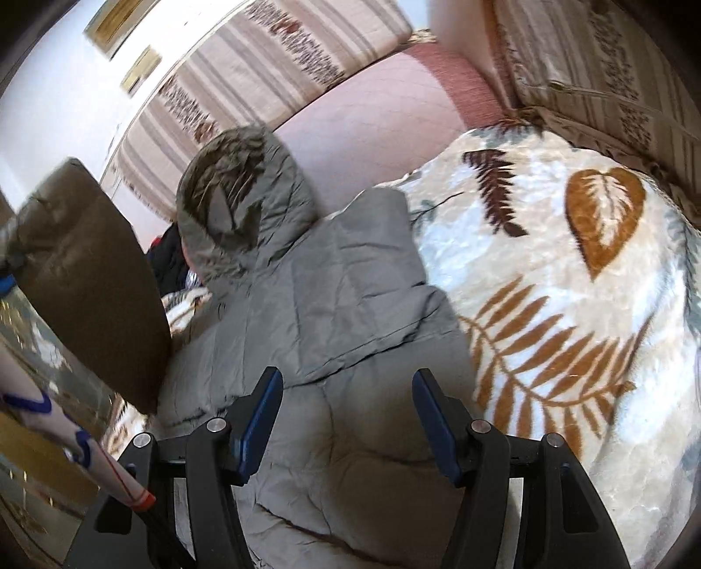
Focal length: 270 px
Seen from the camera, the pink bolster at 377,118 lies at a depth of 15 inches.
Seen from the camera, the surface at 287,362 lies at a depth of 9 inches.
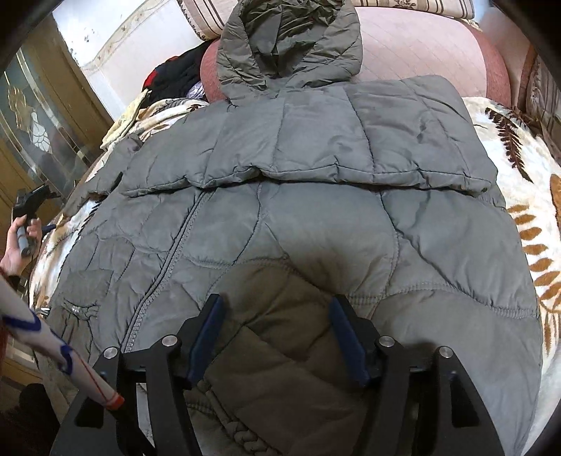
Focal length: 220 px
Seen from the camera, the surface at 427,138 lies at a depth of 5 inches.
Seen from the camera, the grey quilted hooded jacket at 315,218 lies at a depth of 5 inches.
